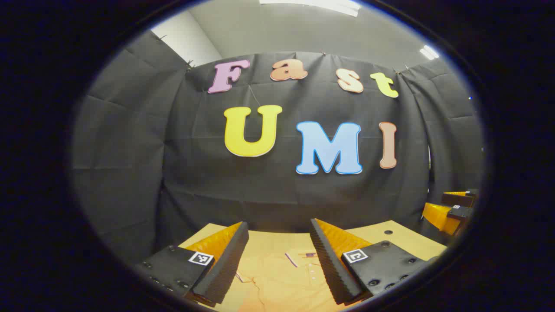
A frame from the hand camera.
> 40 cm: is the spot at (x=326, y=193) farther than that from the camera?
yes
